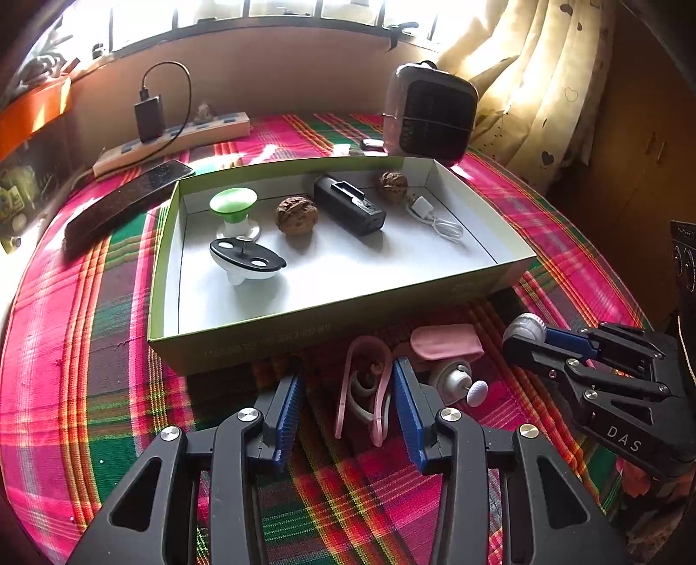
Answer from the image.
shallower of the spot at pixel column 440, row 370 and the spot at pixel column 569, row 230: the spot at pixel column 440, row 370
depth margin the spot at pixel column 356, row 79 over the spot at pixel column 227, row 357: 31.9 centimeters
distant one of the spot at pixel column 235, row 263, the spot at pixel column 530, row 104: the spot at pixel column 530, row 104
